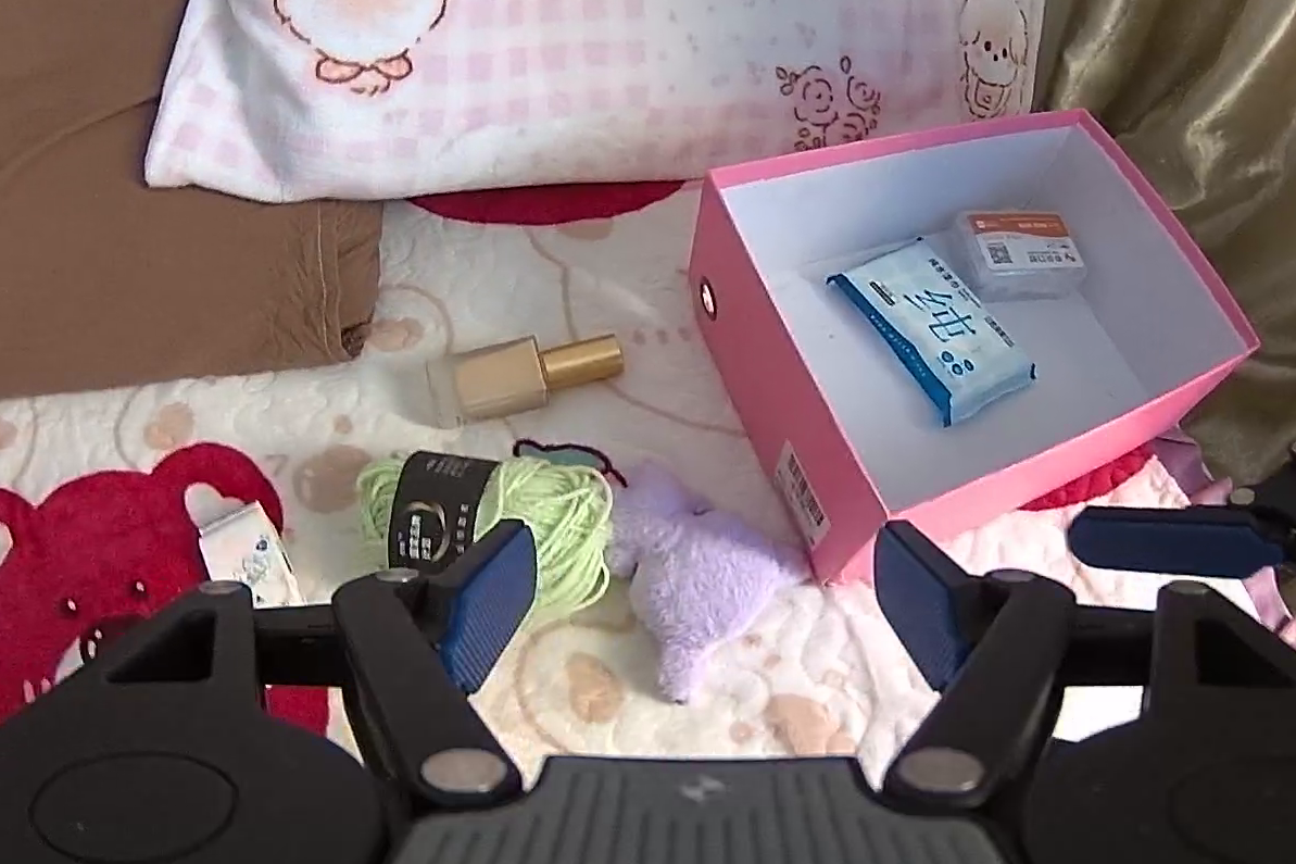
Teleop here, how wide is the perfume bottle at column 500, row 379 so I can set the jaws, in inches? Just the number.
1.5
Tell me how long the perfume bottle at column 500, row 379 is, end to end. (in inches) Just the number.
4.3
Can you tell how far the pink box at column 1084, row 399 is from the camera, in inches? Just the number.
19.5
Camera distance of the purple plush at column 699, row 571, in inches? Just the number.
14.7
